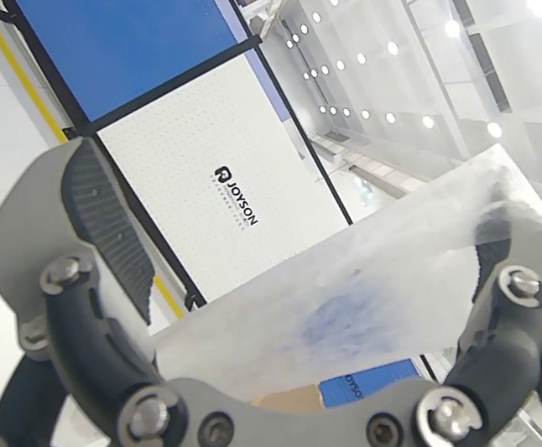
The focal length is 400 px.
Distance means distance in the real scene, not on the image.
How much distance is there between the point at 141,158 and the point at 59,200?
92.10 inches

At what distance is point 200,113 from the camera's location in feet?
7.365

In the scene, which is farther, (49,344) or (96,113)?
(96,113)

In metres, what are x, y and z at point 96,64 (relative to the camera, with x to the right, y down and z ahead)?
(-0.962, -0.856, 2.124)

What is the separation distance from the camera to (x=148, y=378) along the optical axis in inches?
3.23

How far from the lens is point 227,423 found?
7.1cm

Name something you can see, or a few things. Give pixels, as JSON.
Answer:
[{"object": "clear plastic bag", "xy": [360, 294]}]

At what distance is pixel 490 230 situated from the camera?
0.104m

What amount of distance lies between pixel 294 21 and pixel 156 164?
6555 millimetres

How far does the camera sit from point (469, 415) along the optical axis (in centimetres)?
6.5

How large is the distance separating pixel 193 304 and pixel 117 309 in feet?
8.429

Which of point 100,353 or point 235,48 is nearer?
point 100,353

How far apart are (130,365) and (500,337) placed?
2.77 inches

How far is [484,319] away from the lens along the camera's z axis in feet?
0.277

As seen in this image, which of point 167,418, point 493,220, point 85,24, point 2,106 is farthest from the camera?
point 85,24

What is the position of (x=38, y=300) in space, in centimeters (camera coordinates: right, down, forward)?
(-4.8, 1.6, 8.9)

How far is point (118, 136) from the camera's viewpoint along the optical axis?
7.399 ft

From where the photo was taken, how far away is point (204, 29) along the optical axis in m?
2.095
